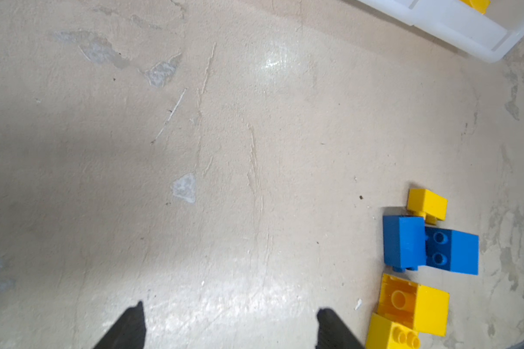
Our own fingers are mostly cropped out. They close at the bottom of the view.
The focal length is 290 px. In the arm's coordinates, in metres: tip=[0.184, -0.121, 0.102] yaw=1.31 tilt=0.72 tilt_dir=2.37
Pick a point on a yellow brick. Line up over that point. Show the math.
Yellow brick: pixel (412, 304)
Going straight down, the gripper lands at: (168, 270)
Offset right in the picture ≈ 0.180 m
Offset up in the picture ≈ -0.033 m
Picture right, in the arm's axes = (cos(yaw), sin(yaw)) = (cos(1.31), sin(1.31)) = (0.258, 0.966)
Picture up, in the arm's axes = (-sin(yaw), cos(yaw)) = (-0.966, 0.258)
Move = offset right · picture right + offset up · picture up = 0.180 · (0.258, 0.966) + (-0.033) · (-0.966, 0.258) = (0.078, 0.165) m
New position = tip + move = (0.184, -0.121) + (0.078, 0.165) = (0.262, 0.044) m
Length of the move = √(0.078² + 0.165²) = 0.183 m
Lined up to begin with (within 0.02 m)? 0.183 ≥ 0.02, so no
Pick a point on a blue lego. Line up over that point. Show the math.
Blue lego: pixel (452, 248)
Going straight down, the gripper lands at: (168, 270)
Offset right in the picture ≈ 0.226 m
Offset up in the picture ≈ 0.003 m
Picture right, in the arm's axes = (cos(yaw), sin(yaw)) = (cos(1.31), sin(1.31)) = (0.258, 0.966)
Picture up, in the arm's axes = (-sin(yaw), cos(yaw)) = (-0.966, 0.258)
Move = offset right · picture right + offset up · picture up = 0.226 · (0.258, 0.966) + 0.003 · (-0.966, 0.258) = (0.055, 0.219) m
New position = tip + move = (0.184, -0.121) + (0.055, 0.219) = (0.239, 0.098) m
Length of the move = √(0.055² + 0.219²) = 0.226 m
Lined up to begin with (within 0.02 m)? 0.226 ≥ 0.02, so no
